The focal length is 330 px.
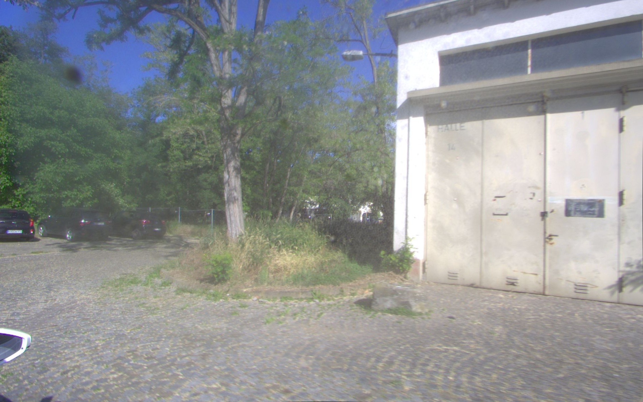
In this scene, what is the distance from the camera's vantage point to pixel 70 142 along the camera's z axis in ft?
71.3

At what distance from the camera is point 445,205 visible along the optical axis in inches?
274

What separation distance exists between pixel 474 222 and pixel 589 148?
2.29 metres

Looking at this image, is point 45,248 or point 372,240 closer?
point 372,240

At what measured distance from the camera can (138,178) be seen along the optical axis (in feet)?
125

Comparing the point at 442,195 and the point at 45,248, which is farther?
the point at 45,248

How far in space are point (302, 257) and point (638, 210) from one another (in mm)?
6515

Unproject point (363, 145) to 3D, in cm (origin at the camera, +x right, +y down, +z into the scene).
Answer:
(188, -267, 1475)

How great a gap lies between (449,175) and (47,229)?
2081cm

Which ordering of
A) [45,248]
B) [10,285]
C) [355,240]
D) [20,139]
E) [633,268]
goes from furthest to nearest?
[20,139]
[45,248]
[355,240]
[10,285]
[633,268]

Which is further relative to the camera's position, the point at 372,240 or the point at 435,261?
the point at 372,240

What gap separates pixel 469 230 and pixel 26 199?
27.2m

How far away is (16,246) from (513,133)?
1742 centimetres

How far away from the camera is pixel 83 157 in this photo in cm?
2288

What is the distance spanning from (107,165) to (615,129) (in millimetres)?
28694

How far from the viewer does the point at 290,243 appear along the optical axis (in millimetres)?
8679

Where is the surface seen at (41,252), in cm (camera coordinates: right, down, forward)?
(-1017, 156, 1191)

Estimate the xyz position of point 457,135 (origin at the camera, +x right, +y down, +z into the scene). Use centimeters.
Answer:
(285, -145, 692)

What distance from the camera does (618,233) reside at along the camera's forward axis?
5660mm

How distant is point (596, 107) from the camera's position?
5.86 metres

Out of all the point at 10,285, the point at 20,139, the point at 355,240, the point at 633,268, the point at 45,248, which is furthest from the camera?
the point at 20,139

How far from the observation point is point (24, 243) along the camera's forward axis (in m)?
14.1

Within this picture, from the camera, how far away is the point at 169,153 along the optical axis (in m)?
48.0
